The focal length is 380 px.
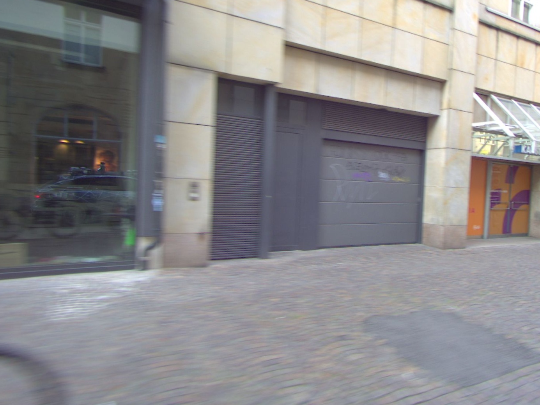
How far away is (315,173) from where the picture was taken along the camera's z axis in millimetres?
7988

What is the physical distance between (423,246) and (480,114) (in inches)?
149

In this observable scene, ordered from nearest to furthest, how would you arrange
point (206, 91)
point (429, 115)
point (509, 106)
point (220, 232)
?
point (206, 91) → point (220, 232) → point (429, 115) → point (509, 106)

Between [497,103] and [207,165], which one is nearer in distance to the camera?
[207,165]

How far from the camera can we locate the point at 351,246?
8372 mm

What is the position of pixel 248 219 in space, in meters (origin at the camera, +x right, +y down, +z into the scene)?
(-0.39, 0.29, 7.10)

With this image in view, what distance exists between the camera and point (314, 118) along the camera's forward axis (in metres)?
7.96

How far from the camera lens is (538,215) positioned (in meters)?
11.5

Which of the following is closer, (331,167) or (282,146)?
(282,146)

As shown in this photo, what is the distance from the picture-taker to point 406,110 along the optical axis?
8.85m

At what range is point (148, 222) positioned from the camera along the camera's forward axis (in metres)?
5.98

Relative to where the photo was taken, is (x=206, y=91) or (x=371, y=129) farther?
(x=371, y=129)

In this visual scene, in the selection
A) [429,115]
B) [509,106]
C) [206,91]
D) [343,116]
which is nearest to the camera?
[206,91]

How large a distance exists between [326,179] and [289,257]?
6.71 feet

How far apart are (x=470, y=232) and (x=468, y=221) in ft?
1.20

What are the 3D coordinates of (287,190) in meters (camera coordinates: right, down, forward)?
(0.37, -0.24, 7.89)

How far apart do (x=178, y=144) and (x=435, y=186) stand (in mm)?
6117

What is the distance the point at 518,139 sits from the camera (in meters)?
12.0

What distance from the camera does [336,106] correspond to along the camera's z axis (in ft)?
26.7

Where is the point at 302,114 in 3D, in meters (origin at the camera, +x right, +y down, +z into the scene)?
(0.67, -1.75, 7.85)

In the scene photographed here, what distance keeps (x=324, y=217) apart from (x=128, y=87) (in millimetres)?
4578

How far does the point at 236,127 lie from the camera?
22.7ft

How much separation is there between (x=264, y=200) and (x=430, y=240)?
4614 mm
